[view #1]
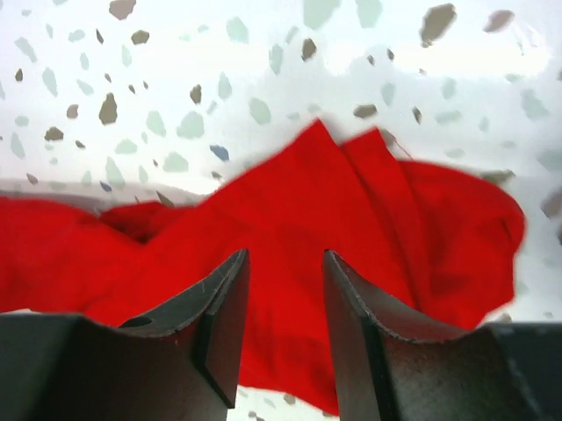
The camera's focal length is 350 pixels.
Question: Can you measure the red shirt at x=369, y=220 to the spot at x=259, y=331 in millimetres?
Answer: 119 mm

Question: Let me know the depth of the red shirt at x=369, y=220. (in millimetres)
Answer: 223 mm

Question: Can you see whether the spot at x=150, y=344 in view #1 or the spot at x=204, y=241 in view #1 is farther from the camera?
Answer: The spot at x=204, y=241 in view #1

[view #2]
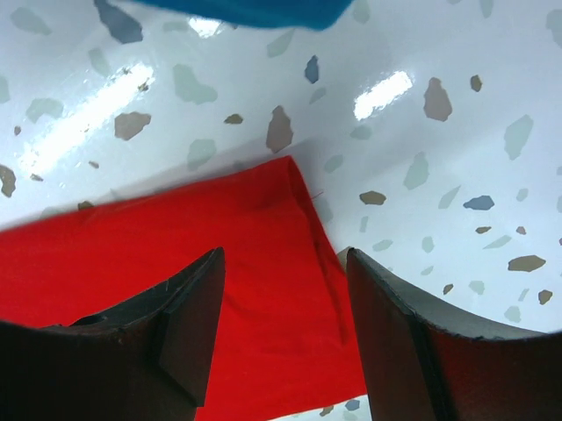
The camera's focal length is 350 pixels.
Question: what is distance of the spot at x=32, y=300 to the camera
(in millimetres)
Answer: 223 mm

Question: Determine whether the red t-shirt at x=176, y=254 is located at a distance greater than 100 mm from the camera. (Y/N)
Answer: Y

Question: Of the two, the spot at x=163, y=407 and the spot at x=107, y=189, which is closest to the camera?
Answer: The spot at x=163, y=407

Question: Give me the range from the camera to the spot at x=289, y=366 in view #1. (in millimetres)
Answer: 271 mm

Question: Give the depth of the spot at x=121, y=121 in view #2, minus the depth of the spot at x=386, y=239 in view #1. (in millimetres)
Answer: -57 mm

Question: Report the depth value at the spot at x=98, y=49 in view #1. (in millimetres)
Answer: 240 mm

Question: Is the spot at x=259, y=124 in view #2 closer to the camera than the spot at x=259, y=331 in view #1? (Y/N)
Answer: Y

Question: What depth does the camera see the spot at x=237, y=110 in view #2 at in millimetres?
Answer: 162 mm

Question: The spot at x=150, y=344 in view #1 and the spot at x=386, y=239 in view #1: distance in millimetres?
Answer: 196 mm

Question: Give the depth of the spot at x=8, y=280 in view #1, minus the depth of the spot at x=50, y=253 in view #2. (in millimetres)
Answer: 92 mm

